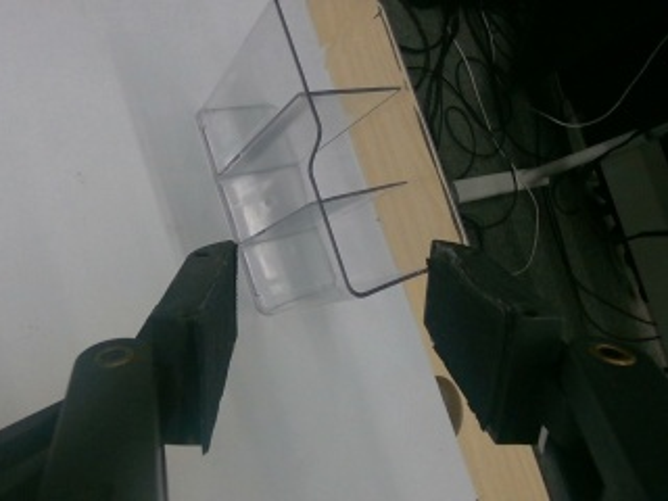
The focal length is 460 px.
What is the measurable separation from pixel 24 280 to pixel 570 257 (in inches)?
70.73

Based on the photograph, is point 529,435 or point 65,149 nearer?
point 529,435

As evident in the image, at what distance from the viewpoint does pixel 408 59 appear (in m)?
1.45

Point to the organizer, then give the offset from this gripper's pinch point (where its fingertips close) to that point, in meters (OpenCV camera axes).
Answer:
(289,170), offset (-0.020, -0.044, 0.101)

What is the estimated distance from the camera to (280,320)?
0.26m

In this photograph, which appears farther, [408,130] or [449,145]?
[449,145]

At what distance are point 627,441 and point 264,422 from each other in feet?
0.70

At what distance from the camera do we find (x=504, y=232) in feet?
4.97

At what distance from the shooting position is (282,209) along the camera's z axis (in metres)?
0.23

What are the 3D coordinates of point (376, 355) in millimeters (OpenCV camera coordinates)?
(27, 67, 294)

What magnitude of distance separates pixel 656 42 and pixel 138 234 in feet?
5.40

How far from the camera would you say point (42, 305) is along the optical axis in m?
0.19

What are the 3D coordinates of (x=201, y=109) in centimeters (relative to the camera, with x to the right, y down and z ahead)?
(-7.8, -8.3, 25.9)

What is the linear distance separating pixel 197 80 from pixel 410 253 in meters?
0.16

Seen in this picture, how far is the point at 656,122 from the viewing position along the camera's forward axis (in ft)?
3.92

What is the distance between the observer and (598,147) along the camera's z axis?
1370mm

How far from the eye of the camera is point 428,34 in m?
1.53

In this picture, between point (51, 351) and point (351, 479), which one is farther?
point (351, 479)
